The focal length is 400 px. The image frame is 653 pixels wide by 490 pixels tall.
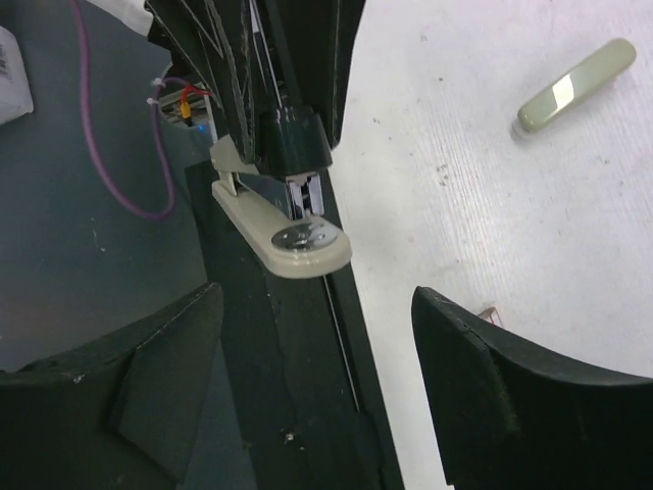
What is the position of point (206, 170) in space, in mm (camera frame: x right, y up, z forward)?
(-141, 87, 480)

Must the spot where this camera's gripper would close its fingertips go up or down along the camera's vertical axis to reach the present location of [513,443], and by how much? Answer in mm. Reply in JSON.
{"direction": "down", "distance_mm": 18}

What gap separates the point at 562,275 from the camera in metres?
0.383

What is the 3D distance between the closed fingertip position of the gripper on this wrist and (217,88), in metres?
0.087

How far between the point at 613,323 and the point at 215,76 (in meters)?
0.402

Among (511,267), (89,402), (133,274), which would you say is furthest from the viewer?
(133,274)

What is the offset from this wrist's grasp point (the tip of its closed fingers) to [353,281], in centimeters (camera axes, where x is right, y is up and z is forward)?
(3.4, -2.2, 28.4)

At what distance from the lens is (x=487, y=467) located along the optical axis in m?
0.084

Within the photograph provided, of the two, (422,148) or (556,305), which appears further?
(422,148)

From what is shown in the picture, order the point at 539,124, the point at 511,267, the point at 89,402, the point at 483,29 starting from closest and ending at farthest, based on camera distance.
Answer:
1. the point at 89,402
2. the point at 539,124
3. the point at 511,267
4. the point at 483,29

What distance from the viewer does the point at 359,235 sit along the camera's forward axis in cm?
43.3

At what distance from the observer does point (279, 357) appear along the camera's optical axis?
1.438 ft

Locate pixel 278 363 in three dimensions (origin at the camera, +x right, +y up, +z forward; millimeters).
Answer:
(-51, -131, 438)

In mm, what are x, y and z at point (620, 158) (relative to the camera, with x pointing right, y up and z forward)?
(284, 81, 381)

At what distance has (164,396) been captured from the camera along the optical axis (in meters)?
0.097

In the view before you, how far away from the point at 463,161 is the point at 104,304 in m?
0.459

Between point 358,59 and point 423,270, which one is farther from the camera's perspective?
point 358,59

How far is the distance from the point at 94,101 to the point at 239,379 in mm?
413

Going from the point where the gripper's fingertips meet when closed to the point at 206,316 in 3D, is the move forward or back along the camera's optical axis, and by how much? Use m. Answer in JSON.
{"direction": "back", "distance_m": 0.018}

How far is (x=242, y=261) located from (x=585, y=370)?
0.411 meters

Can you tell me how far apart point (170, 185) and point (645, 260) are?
0.509 metres

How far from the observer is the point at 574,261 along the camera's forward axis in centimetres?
38.1

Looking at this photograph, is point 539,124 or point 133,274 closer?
point 539,124

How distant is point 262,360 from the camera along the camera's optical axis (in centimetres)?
44.2

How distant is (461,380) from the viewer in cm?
9.9

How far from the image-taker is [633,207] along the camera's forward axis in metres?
0.374

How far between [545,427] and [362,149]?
1.319 ft
